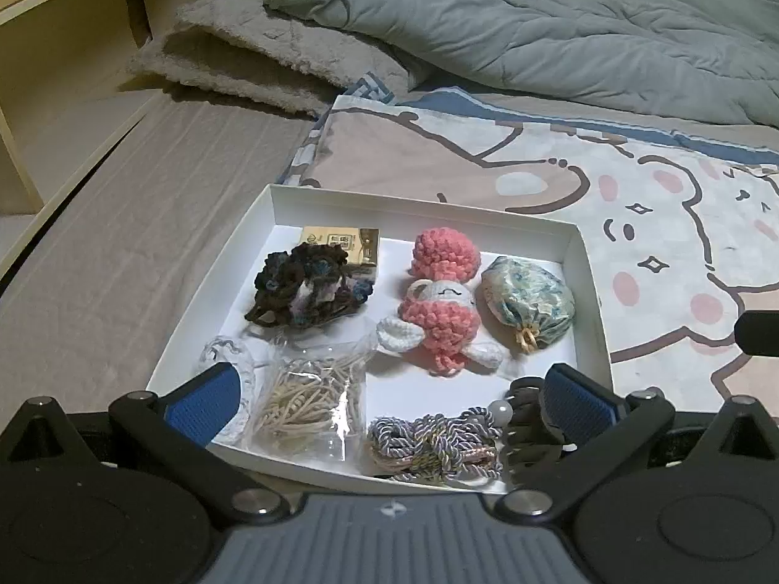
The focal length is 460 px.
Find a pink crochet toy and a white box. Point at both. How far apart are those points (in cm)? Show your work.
Pink crochet toy: at (446, 253), depth: about 36.9 cm
White box: at (404, 390), depth: about 34.1 cm
Gap across the image: about 10.9 cm
Depth gap = 36.9 - 34.1 = 2.8 cm
Straight-line distance = sqrt(gap across the image^2 + depth gap^2) = sqrt(10.9^2 + 2.8^2) = 11.3 cm
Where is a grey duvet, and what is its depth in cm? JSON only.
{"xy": [641, 39], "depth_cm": 75.0}
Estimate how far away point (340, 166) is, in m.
0.536
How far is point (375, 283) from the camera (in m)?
0.421
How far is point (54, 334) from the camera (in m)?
0.375
